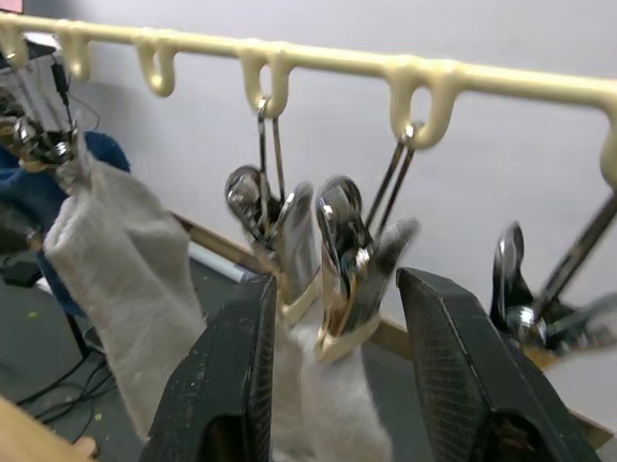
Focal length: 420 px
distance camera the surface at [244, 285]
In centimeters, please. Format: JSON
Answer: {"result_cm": 9.0}
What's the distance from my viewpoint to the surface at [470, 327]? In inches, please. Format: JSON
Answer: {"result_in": 2.8}
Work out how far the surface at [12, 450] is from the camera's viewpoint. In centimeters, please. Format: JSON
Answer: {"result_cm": 27.6}
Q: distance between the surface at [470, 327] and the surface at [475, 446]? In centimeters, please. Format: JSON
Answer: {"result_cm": 1.8}
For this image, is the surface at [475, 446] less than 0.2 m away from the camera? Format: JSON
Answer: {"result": true}
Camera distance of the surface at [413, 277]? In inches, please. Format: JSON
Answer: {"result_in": 3.7}
